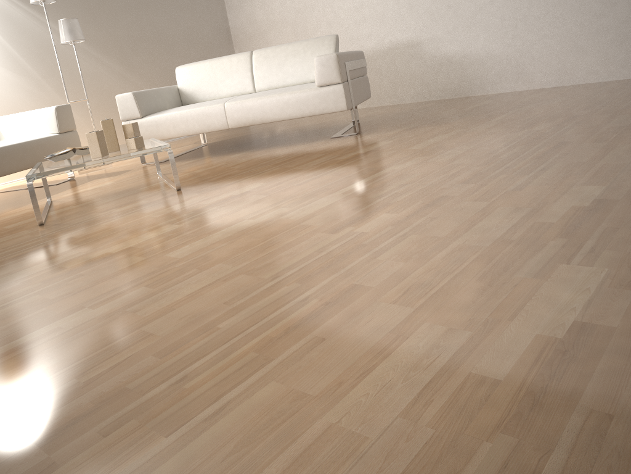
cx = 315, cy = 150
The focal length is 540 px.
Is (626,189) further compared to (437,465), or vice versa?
(626,189)

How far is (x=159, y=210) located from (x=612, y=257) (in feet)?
6.20

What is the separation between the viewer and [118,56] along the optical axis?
18.6ft

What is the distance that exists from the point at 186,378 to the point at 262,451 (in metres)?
0.28

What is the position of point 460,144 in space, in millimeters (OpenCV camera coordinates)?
(721, -29, 2692)

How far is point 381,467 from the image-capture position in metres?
0.68

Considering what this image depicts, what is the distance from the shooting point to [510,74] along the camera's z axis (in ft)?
15.1

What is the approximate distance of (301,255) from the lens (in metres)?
1.51

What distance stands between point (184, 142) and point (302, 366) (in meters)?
4.82

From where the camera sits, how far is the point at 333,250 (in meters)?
1.49

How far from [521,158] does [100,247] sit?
1.66 m

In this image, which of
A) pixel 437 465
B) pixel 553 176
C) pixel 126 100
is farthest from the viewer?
pixel 126 100

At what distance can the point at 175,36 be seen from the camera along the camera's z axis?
6186 millimetres

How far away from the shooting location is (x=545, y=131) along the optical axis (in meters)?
2.62

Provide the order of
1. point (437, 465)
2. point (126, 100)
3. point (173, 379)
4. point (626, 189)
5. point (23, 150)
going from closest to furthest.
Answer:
point (437, 465) → point (173, 379) → point (626, 189) → point (23, 150) → point (126, 100)

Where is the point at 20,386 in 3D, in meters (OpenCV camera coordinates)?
(-0.58, 0.46, 1.06)

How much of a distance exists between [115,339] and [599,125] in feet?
7.48

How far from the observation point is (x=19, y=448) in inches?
33.7

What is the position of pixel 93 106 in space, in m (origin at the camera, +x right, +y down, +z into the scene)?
(-2.24, -0.44, 5.45)

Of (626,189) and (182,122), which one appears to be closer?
(626,189)

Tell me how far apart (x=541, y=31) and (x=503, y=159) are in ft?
8.56

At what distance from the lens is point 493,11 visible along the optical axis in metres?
4.58

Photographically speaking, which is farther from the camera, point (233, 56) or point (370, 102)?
point (370, 102)
